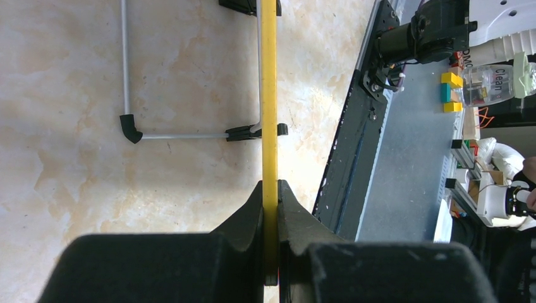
From the fingertips, the distance to the yellow strip comes to 82 mm.
